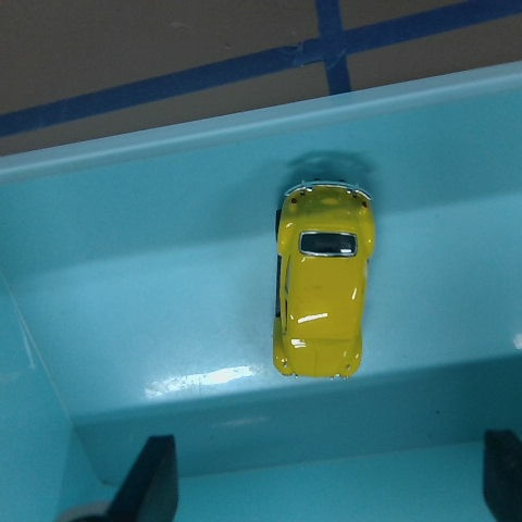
How far to go forward till I'm level with the car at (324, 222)? Roughly is fine.
7 cm
wrist camera vertical offset from the gripper axis to the car
Roughly is fine.
up 7 cm
